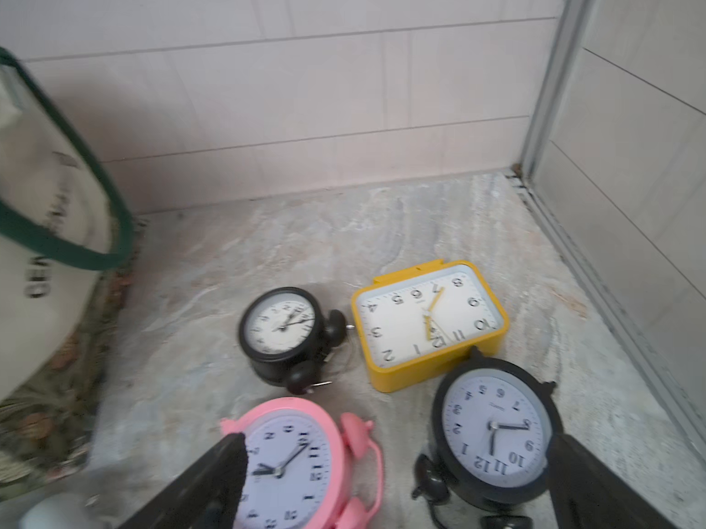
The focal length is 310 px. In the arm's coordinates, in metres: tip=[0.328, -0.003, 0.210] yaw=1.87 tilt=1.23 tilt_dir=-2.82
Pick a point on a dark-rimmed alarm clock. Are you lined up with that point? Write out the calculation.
Dark-rimmed alarm clock: at (493, 431)
Where the gripper would land if lowered straight down: below the image
Error right in the image ≈ 0.068 m
Error up in the image ≈ 0.054 m
Image right, in the arm's axes = (cos(yaw), sin(yaw)) = (cos(1.87), sin(1.87)) = (-0.295, 0.956)
Image up, in the arm's axes = (-sin(yaw), cos(yaw)) = (-0.956, -0.295)
Move = error right × image right + error up × image up = 0.068 × (-0.295, 0.956) + 0.054 × (-0.956, -0.295) = (-0.072, 0.049) m
Goal = tip + move = (0.328, -0.003) + (-0.072, 0.049) = (0.256, 0.046) m
Length of the move = √((-0.072)² + 0.049²) = 0.087 m
Lined up (within 0.02 m)? 0.087 ≥ 0.02, so no
